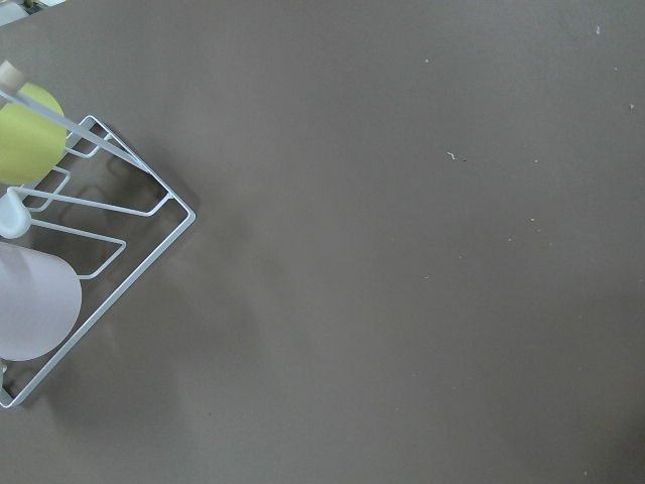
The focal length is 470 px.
How far is the point at column 145, row 463 from where the picture was taken?
1) 23.2 cm 2) 39.0 cm 3) 13.8 cm
Answer:
2)
Tell me the distance between the camera and the point at column 135, row 267.
1) 9.8 cm 2) 19.9 cm 3) 82.5 cm 4) 40.6 cm
Answer:
4)
What distance separates the point at column 326, row 131 from the point at column 248, row 371?
1) 21.4 cm 2) 10.7 cm
Answer:
1)
how far between the point at column 145, row 463 and the point at column 32, row 25
1) 73.1 cm 2) 41.0 cm
Answer:
2)
Estimate how far the point at column 399, row 109 lies from the point at column 135, row 267 in the physical scene.
1) 109.5 cm 2) 53.9 cm 3) 26.6 cm 4) 222.4 cm
Answer:
3)
What is the depth value of the point at column 326, row 131?
1) 40.6 cm 2) 83.3 cm
Answer:
1)
